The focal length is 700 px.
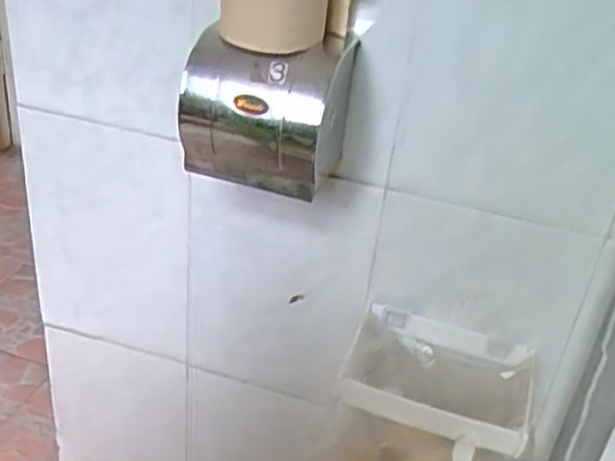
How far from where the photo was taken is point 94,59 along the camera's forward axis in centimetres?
72.4

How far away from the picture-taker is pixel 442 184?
0.664 m

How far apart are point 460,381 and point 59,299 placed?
1.642 ft

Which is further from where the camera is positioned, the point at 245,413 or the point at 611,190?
the point at 245,413

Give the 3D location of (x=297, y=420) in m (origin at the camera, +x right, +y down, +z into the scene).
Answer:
(-0.012, 0.234, 0.861)

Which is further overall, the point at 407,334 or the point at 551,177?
the point at 407,334

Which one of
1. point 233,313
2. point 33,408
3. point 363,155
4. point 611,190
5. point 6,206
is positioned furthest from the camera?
point 6,206

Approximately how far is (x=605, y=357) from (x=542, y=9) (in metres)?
0.296

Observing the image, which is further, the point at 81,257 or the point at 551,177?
the point at 81,257

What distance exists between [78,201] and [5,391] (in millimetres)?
524

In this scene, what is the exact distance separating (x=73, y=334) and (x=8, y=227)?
30.08 inches

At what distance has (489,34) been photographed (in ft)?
1.946

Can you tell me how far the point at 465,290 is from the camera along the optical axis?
70.9 cm

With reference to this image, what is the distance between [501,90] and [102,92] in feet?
1.349

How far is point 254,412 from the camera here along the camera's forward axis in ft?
2.927

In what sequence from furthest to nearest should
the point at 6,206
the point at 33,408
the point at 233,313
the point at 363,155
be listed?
the point at 6,206, the point at 33,408, the point at 233,313, the point at 363,155

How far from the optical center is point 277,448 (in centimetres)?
89.9

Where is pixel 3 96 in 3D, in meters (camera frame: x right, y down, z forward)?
(-0.703, -0.312, 1.628)

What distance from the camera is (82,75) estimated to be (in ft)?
2.432

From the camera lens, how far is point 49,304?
896mm

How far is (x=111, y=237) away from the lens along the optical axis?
833 mm

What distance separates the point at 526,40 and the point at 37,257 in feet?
1.990

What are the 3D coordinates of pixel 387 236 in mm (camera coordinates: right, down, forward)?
(80, 6, 704)
